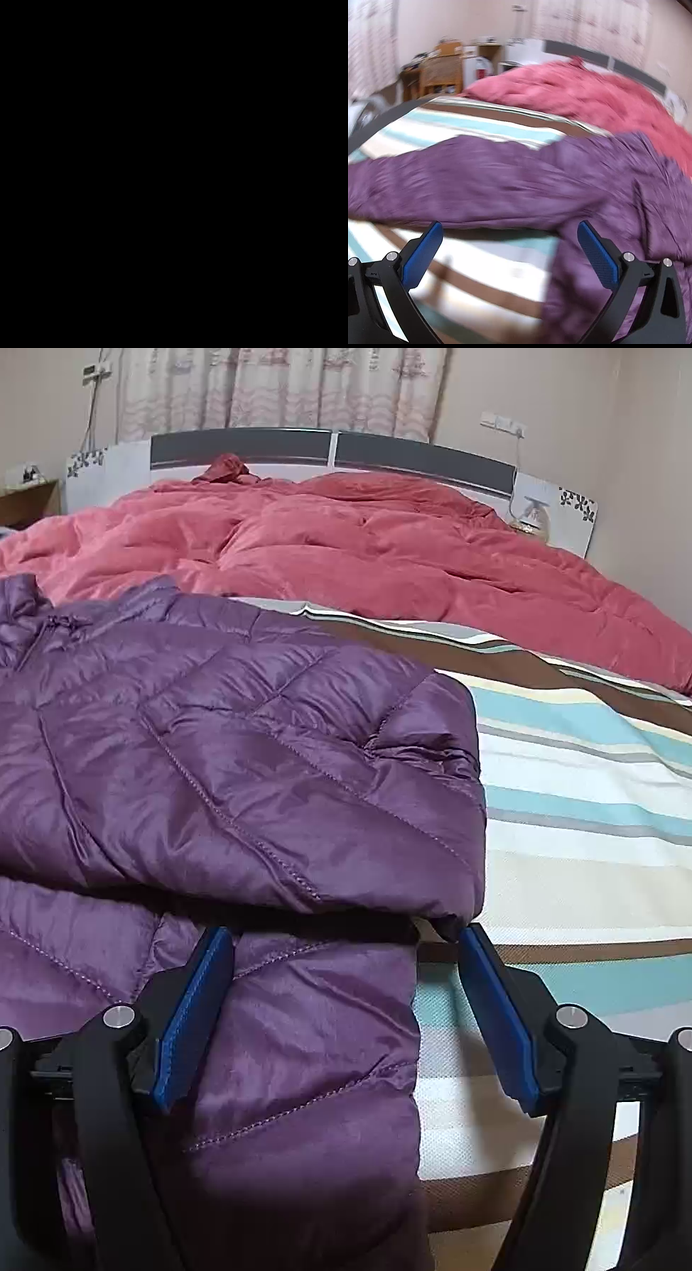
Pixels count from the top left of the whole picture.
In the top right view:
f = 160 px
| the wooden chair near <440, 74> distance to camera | 98 cm |
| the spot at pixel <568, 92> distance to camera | 61 cm |
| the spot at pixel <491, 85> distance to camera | 53 cm |
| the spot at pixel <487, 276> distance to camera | 12 cm |
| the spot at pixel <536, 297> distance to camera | 10 cm |
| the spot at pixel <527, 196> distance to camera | 14 cm |
